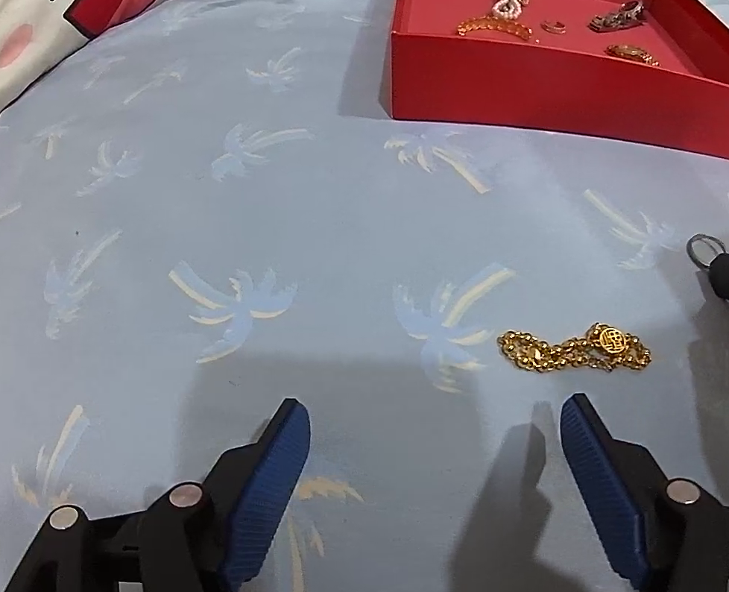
(1) Tell me the distance from the camera to the surface at column 346, row 76. Use millimetres. Roughly is fine.
Solution: roughly 251 millimeters
(2) Range to the surface at column 193, row 218? Use millimetres. Roughly is fine.
Solution: roughly 189 millimeters
(3) Taking the surface at column 223, row 477 as the reference, how far behind it is the surface at column 324, row 537 in depth? Use millimetres. Roughly is fine.
Solution: roughly 29 millimeters
(4) I'm wondering how far the surface at column 324, row 537 is from the surface at column 654, row 477. Use millimetres. Roughly is fine.
Solution: roughly 87 millimeters
